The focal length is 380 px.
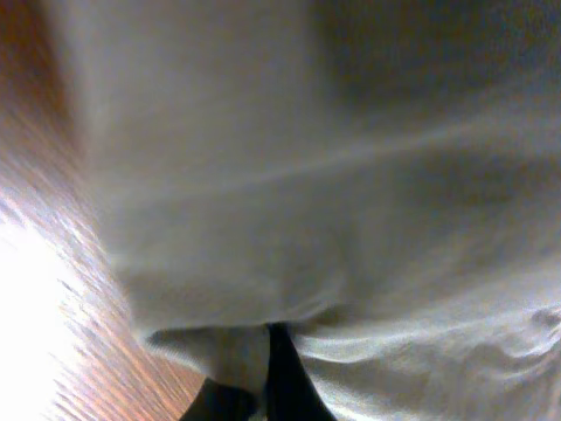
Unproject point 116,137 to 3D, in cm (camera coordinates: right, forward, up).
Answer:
(-2.8, 6.2, 1.2)

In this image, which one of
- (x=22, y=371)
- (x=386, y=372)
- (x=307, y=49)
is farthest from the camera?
(x=386, y=372)

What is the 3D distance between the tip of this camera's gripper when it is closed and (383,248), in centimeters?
4.2

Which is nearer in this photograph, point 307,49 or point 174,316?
point 307,49

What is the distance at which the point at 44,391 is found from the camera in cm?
9.0

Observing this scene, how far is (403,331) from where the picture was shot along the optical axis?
0.439 feet

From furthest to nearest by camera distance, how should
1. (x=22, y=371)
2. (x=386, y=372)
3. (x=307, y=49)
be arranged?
(x=386, y=372), (x=22, y=371), (x=307, y=49)

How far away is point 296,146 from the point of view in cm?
7.4

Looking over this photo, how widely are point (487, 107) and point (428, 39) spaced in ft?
0.086

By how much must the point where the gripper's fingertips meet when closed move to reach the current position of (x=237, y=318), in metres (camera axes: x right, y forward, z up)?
(-0.006, 0.004, 0.006)

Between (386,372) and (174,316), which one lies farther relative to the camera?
(386,372)

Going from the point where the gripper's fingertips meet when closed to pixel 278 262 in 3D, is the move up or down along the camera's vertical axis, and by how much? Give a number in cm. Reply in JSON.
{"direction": "up", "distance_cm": 2.1}

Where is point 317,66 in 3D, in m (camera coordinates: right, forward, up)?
(0.006, 0.064, 0.024)

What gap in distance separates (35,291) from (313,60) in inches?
2.67

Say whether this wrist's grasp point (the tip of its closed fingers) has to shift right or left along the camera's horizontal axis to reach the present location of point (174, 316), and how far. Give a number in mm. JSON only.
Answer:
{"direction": "left", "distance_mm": 20}

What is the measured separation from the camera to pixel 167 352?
9.9 cm

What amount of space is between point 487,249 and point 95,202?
0.373ft

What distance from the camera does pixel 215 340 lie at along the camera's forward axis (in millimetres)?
98

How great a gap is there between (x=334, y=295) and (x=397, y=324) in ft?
0.107

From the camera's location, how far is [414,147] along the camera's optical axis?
0.086 m

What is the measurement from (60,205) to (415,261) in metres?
0.093

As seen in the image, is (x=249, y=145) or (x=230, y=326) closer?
(x=249, y=145)

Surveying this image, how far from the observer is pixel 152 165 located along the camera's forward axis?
68 mm

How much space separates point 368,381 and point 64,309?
4.70 inches

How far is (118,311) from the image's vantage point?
84 mm

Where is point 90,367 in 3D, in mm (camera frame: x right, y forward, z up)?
(-47, 92, -39)

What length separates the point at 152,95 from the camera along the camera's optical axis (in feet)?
0.196
